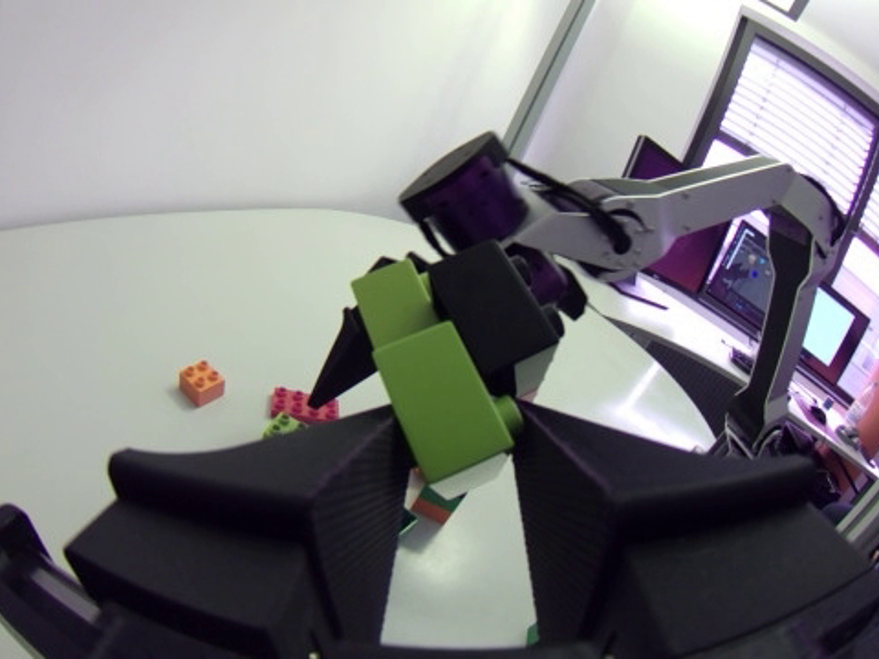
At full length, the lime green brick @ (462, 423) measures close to 0.032 m.
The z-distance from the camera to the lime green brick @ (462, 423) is 0.084 m.
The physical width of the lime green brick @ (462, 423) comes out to 0.020 m.
